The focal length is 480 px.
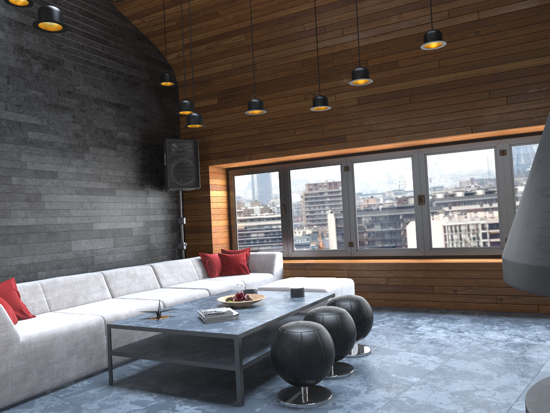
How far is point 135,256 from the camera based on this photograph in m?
6.29

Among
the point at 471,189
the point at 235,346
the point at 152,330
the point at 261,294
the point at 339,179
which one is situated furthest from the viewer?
the point at 339,179

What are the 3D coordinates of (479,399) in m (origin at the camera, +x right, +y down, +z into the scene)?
(1.20, 1.13, 2.78)

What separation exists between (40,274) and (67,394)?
2200 millimetres

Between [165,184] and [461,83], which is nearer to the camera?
[461,83]

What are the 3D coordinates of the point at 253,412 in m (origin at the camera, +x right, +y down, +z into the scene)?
(-0.12, 1.20, 2.77)

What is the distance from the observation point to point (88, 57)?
19.0 feet

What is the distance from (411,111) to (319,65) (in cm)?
137

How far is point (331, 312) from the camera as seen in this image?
132 inches

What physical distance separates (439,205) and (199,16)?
3905mm

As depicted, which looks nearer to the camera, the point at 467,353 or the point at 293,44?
the point at 467,353

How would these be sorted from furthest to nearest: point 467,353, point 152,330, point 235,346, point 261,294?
1. point 261,294
2. point 467,353
3. point 152,330
4. point 235,346

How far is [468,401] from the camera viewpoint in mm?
2769

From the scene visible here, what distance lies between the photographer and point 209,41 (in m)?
6.60

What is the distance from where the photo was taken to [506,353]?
3649mm

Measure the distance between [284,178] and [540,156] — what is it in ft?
17.7

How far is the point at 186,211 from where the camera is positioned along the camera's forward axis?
23.6ft

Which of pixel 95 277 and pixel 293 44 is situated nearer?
pixel 95 277

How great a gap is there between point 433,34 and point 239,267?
3.53 meters

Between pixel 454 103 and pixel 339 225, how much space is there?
2159 mm

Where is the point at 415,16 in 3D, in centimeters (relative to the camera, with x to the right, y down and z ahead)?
(163, -219, 552)

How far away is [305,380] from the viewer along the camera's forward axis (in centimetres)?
282

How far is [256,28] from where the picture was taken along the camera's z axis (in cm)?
625
